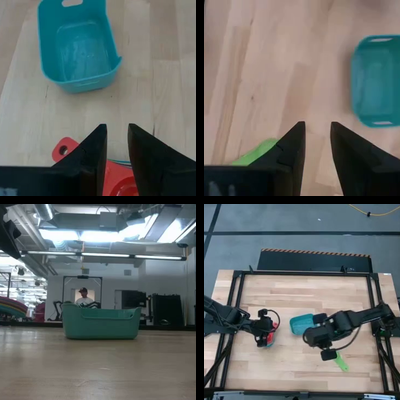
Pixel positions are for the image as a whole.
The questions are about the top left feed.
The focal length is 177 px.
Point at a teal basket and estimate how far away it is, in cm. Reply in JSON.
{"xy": [78, 49], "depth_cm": 30.2}
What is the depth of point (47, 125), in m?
0.261
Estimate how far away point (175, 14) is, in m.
0.318
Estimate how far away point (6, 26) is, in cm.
33.2
